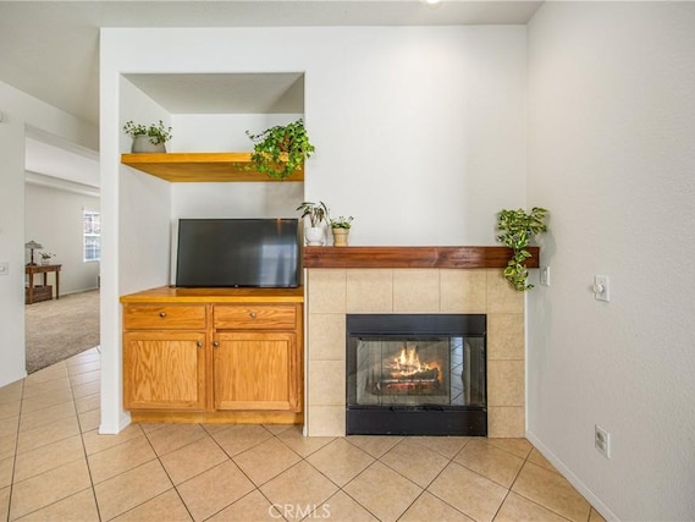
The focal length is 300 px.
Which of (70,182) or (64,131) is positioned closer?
(64,131)

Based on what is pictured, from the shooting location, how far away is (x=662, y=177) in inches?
49.1

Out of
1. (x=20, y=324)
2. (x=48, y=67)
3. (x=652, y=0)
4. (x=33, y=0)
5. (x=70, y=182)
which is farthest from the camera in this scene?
(x=70, y=182)

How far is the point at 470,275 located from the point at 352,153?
3.73ft

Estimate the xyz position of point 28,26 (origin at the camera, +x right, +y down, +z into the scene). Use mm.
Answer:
(-2148, -1576, 1925)

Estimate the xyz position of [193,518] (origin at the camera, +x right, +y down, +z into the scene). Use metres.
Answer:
(-0.71, 1.19, 1.36)

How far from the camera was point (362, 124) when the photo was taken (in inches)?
81.9

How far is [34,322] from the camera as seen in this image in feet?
14.9

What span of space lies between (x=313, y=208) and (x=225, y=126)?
134 centimetres

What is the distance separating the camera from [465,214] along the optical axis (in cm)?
212

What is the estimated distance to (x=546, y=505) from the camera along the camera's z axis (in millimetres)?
1543

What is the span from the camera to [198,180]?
102 inches

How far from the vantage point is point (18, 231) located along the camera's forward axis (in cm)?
277

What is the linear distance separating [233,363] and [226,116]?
6.85 feet

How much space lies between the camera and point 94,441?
6.14 ft

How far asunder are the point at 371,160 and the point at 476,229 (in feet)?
2.80

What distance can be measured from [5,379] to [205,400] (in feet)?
7.37

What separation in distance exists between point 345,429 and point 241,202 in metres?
1.99

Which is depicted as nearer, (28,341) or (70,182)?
(28,341)

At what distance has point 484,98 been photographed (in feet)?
6.92

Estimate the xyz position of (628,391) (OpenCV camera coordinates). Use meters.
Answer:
(1.20, 0.56, 1.38)

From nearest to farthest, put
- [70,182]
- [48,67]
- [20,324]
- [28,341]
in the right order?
1. [48,67]
2. [20,324]
3. [28,341]
4. [70,182]

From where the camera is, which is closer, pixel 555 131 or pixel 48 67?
pixel 555 131
